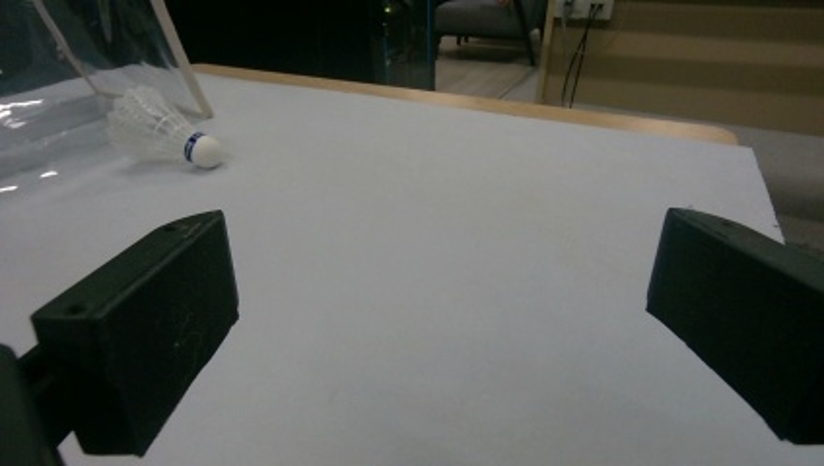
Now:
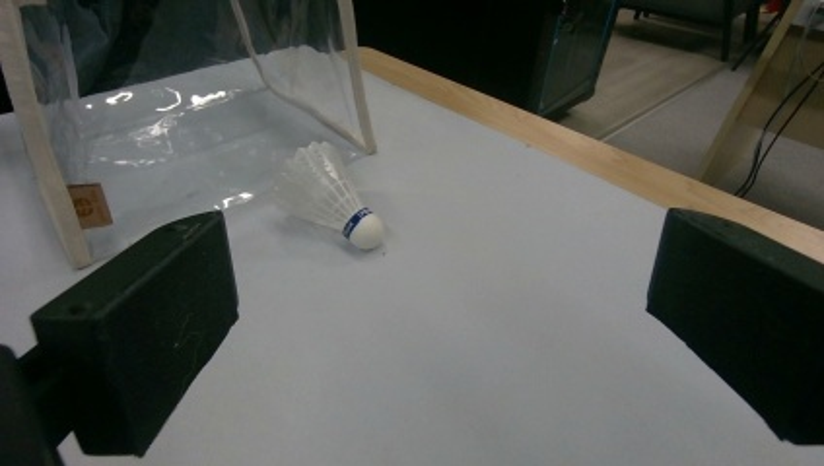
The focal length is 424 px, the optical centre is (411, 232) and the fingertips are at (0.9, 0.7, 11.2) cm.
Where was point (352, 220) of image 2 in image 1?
[190, 141]
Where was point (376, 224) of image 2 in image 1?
[213, 142]
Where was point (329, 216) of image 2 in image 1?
[170, 147]
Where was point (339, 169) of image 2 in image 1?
[170, 106]
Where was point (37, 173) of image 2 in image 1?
out of view
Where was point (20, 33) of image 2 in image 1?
out of view
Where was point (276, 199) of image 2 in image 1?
[118, 154]
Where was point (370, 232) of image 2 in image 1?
[210, 148]
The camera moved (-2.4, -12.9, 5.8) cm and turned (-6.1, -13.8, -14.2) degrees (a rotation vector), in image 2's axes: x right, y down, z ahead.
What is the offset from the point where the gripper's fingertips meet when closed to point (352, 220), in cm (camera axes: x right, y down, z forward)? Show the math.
In image 1: (190, 141)
Lens distortion: small
Without the rotation = (190, 141) rotated by (6.1, 13.8, 14.2) degrees = (334, 65)
Disparity in y = 65 - 220 = -155 px
Pixels from centre = 65 - 232 = -167 px
Depth = (focal length * move down - pixels from centre * move ahead) / disparity = (424 * (-12.9) - (-167) * 5.8) / (-155) = (-5469.6 - (-968.6)) / (-155) = -4501 / (-155) = 29.0 cm
Right of the camera = (x - centre x) * depth / focal length = (352 - 411) * 29.0 / 424 = -4.0 cm
Down from the camera = (y - centre y) * depth / focal length = (220 - 232) * 29.0 / 424 = -0.8 cm
Offset = (right, down, depth) - fingertips = (-4.0, -0.8, 29.0) - (0.9, 0.7, 11.2) = (-4.9, -1.5, 17.8) cm
If I closed now, would that point be between the fingertips? no
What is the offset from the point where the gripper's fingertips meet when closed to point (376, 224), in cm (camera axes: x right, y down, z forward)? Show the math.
In image 1: (213, 142)
Lens distortion: small
Without the rotation = (213, 142) rotated by (6.1, 13.8, 14.2) degrees = (353, 70)
Disparity in y = 70 - 224 = -154 px
Pixels from centre = 70 - 232 = -162 px
Depth = (focal length * move down - pixels from centre * move ahead) / disparity = (424 * (-12.9) - (-162) * 5.8) / (-154) = (-5469.6 - (-939.6)) / (-154) = -4530 / (-154) = 29.4 cm
Right of the camera = (x - centre x) * depth / focal length = (376 - 411) * 29.4 / 424 = -2.4 cm
Down from the camera = (y - centre y) * depth / focal length = (224 - 232) * 29.4 / 424 = -0.6 cm
Offset = (right, down, depth) - fingertips = (-2.4, -0.6, 29.4) - (0.9, 0.7, 11.2) = (-3.3, -1.3, 18.2) cm
If I closed now, would that point be between the fingertips? no
